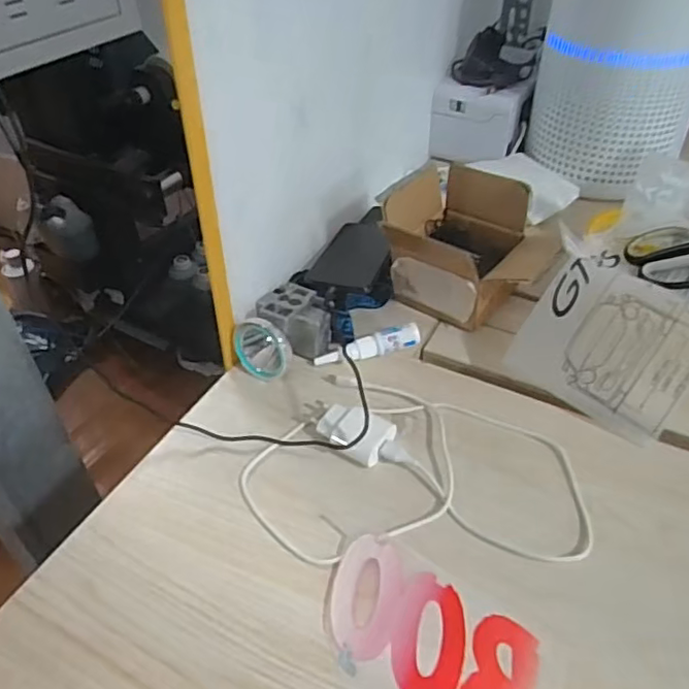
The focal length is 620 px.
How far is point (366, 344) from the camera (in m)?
0.58
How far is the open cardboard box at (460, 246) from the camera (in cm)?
62.5
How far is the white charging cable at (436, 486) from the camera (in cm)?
50.2
